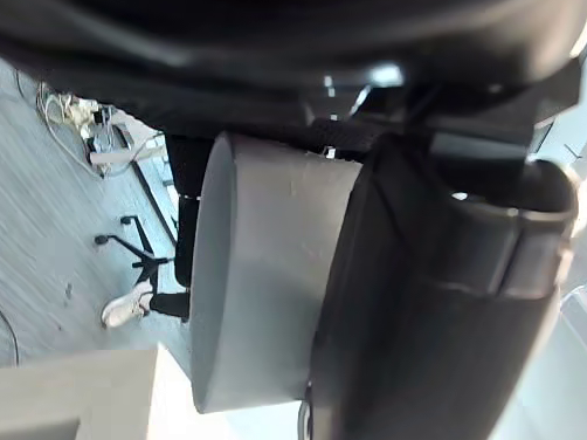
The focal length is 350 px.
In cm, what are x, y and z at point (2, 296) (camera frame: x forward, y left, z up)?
(117.8, 91.5, -24.4)

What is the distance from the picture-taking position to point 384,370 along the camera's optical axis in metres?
0.058

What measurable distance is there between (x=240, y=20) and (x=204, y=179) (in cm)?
8.3

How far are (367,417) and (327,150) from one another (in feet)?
0.237

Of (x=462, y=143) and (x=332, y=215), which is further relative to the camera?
(x=332, y=215)

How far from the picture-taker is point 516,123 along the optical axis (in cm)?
5.2

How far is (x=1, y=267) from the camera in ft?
3.928

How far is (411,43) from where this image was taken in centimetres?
4.6

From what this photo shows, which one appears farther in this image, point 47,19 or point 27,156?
point 27,156

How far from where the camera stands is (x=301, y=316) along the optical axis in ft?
0.290

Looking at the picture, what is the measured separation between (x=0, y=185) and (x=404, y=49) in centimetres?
157.9

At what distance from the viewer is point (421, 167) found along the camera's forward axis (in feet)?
0.171

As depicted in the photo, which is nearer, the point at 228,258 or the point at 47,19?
the point at 47,19

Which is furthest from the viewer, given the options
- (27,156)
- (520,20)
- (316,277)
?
(27,156)

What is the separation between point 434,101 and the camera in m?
0.053

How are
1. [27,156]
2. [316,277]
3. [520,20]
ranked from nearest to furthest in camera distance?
[520,20] < [316,277] < [27,156]

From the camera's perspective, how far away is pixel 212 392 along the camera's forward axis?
9.3 cm

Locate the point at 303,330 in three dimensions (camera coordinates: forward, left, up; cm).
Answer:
(8.9, -0.3, -2.8)

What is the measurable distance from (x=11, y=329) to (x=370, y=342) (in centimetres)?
148.4

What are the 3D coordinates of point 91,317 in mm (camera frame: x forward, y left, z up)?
(1658, 907, -443)

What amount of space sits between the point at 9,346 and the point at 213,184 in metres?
1.421

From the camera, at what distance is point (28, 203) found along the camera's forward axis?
1396mm

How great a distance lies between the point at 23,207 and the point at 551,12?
65.60 inches
